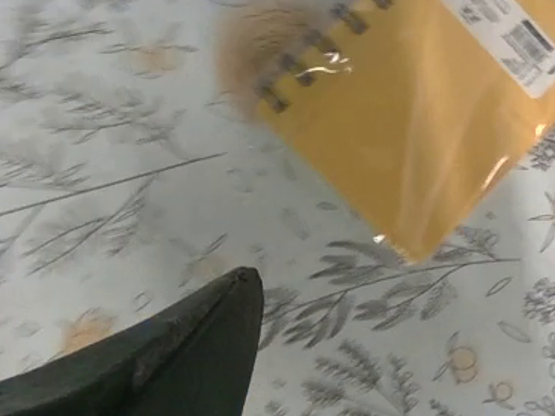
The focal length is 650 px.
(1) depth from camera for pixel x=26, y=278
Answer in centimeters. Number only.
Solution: 24.8
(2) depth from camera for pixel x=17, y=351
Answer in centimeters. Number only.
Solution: 25.0
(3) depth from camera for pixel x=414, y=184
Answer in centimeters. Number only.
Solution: 22.7
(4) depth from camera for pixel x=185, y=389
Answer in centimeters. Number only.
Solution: 10.7
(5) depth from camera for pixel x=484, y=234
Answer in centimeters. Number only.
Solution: 23.2
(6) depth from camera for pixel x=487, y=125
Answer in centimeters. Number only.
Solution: 22.2
